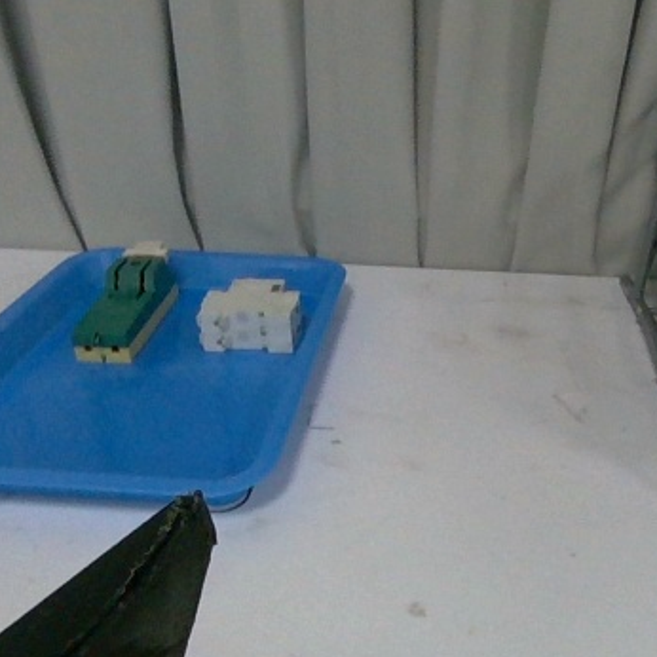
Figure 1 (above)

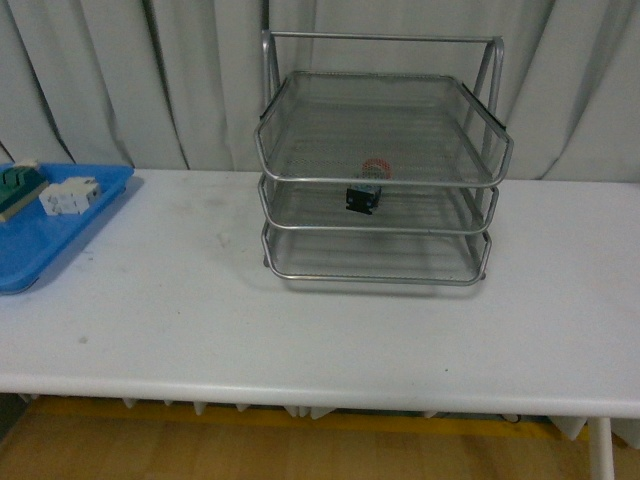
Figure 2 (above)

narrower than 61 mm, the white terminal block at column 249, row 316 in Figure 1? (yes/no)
No.
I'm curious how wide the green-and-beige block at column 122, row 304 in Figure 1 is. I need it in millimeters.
Close to 57 mm.
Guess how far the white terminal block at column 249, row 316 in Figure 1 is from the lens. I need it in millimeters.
Its depth is about 609 mm.
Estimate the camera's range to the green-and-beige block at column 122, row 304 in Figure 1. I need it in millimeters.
Approximately 639 mm.
